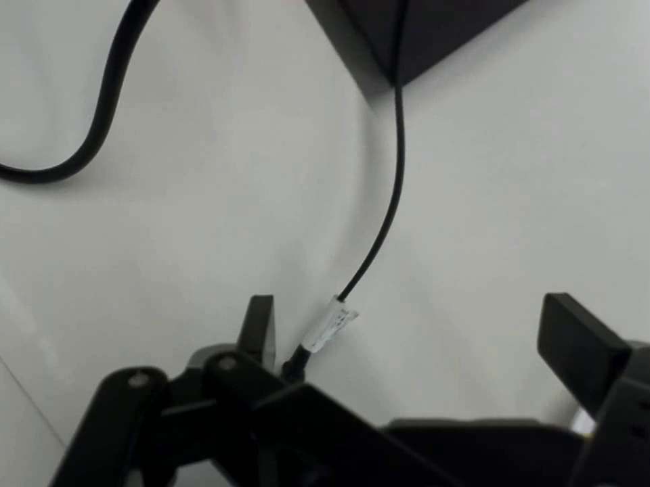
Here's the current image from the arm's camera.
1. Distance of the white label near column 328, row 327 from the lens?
~29.0 cm
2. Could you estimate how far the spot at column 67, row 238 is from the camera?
~29.9 cm
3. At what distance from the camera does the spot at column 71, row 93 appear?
~28.1 cm
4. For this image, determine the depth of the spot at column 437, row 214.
~27.2 cm
